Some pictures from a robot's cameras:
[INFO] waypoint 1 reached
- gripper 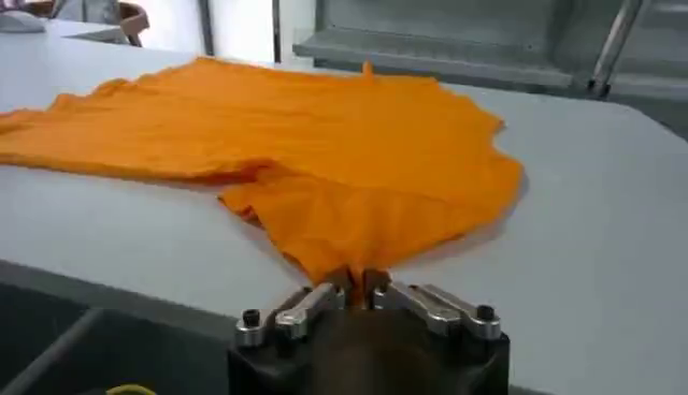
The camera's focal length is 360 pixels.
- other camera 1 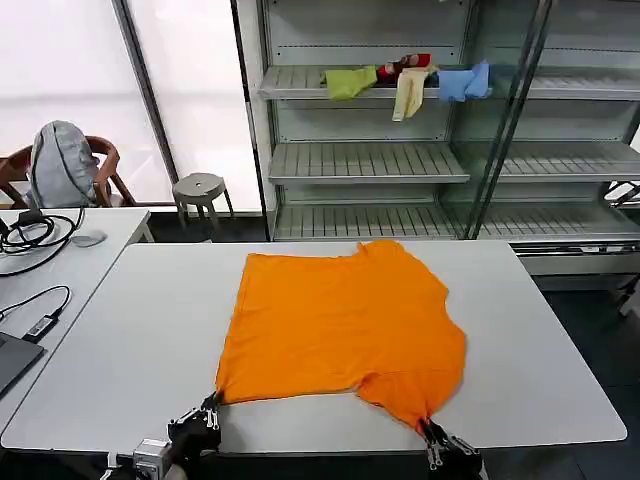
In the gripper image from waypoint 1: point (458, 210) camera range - 29.6 cm
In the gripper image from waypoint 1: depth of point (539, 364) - 19.2 cm
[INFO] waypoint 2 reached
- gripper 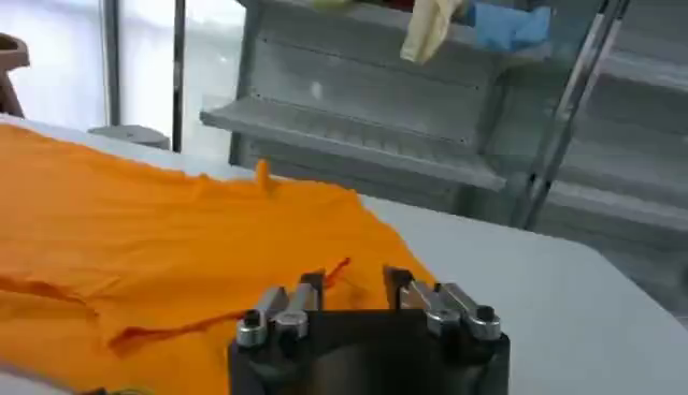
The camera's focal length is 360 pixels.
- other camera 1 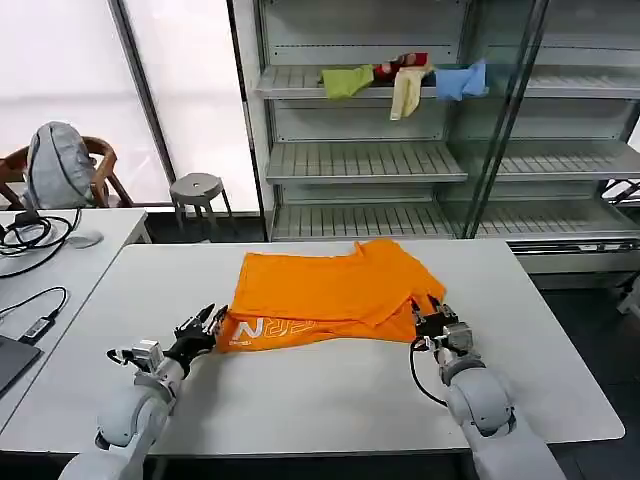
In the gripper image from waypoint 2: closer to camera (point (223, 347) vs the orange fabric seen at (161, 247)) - point (223, 347)
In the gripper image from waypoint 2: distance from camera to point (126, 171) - 40.5 cm
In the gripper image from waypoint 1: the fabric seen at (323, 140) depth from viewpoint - 41.4 cm
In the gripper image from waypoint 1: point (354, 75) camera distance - 66.5 cm
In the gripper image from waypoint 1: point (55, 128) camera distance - 39.9 cm
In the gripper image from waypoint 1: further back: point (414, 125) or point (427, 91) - point (427, 91)
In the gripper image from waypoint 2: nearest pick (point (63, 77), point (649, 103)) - point (649, 103)
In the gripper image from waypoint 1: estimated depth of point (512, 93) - 64.1 cm
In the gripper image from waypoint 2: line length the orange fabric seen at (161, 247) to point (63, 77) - 190.4 cm
